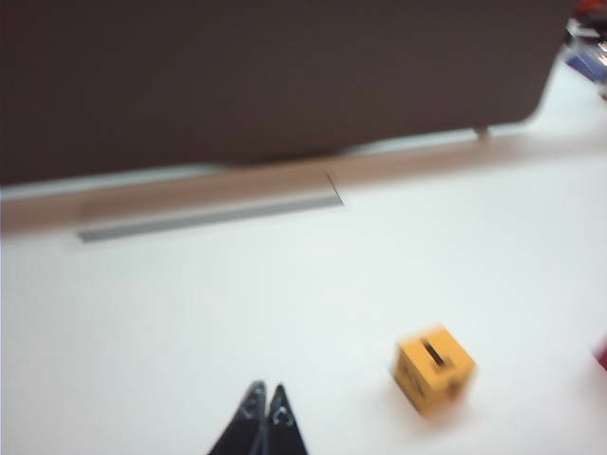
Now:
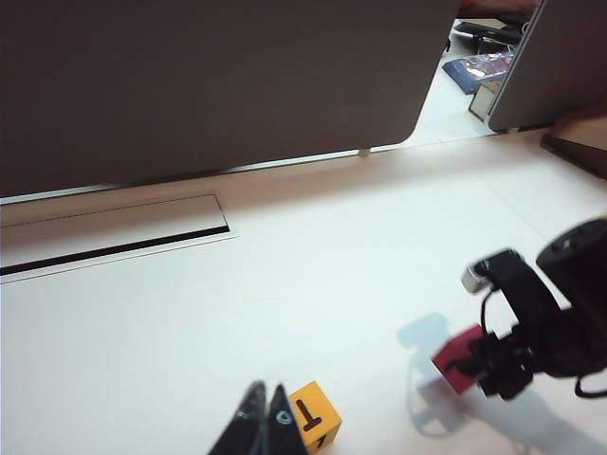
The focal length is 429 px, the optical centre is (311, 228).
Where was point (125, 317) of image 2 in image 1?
[245, 271]
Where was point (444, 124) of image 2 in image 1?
[572, 109]
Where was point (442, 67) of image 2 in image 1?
[564, 61]
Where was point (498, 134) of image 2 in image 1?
out of view
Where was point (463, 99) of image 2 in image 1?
[592, 86]
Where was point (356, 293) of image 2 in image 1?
[483, 261]
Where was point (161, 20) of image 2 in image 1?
out of view
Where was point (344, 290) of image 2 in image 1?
[469, 258]
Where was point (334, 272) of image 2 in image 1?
[456, 241]
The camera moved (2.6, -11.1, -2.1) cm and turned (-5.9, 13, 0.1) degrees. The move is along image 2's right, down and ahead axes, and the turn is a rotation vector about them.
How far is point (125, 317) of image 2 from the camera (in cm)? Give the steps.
In image 1: (245, 271)
Lens distortion: small
With the camera's turn undone = (245, 271) rotated by (5.9, -13, -0.1) degrees = (140, 228)
Shift in y = 228 - 317 = -89 px
Pixels from centre = 228 - 228 = 0 px
Depth = (focal length · move down - pixels from centre · move ahead) / shift = (429 · (-11.1) - 0 · (-2.1)) / (-89) = (-4761.9 - 0) / (-89) = -4761.9 / (-89) = 53.5 cm
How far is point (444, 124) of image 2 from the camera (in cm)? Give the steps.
In image 1: (572, 109)
Lens distortion: small
With the camera's turn undone = (572, 109) rotated by (5.9, -13, -0.1) degrees = (459, 74)
Shift in y = 74 - 124 = -50 px
Pixels from centre = 74 - 228 = -154 px
Depth = (focal length · move down - pixels from centre · move ahead) / shift = (429 · (-11.1) - (-154) · (-2.1)) / (-50) = (-4761.9 - 323.4) / (-50) = -5085.3 / (-50) = 101.7 cm
